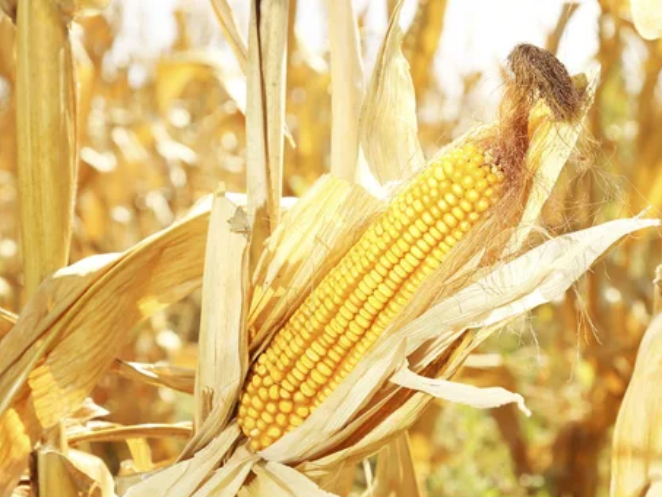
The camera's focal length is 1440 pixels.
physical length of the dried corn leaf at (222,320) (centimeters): 11.5
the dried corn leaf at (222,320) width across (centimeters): 2.1
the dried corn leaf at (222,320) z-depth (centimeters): 68.8
